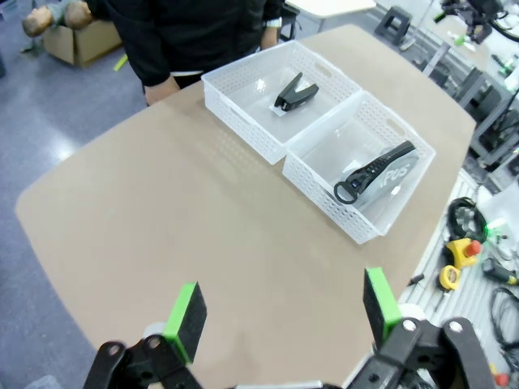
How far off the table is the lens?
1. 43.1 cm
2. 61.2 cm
1
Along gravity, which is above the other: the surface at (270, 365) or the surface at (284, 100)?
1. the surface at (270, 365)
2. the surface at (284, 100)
2
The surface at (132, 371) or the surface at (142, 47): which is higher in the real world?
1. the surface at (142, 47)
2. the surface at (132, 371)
2
